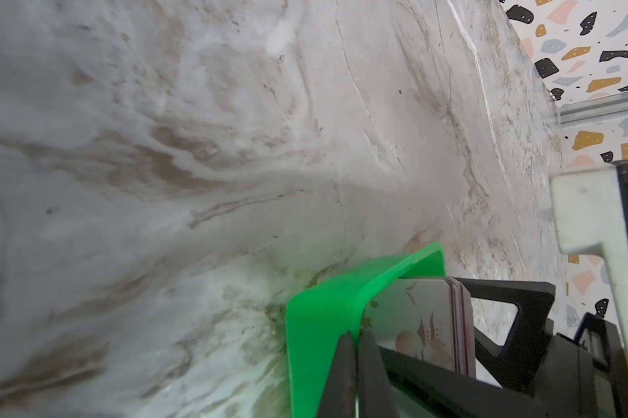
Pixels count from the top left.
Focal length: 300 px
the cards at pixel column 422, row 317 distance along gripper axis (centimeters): 3.7
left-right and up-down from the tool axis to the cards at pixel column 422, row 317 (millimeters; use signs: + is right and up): [32, -27]
